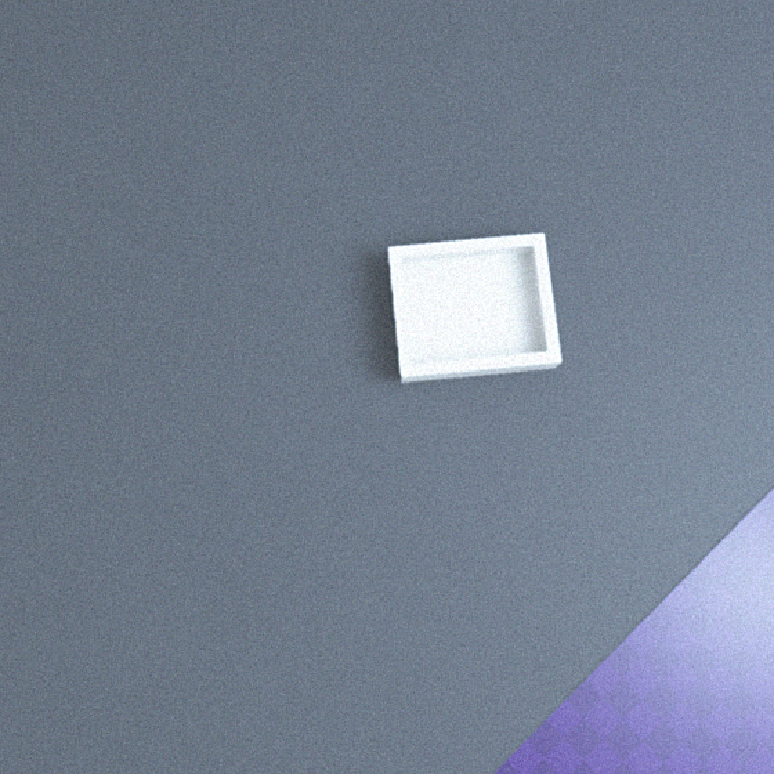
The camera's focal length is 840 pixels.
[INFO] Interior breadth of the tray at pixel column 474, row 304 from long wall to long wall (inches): 2
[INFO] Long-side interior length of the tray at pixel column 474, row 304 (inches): 3
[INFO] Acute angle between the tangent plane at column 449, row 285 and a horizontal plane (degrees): 0
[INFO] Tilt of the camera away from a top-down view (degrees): 10
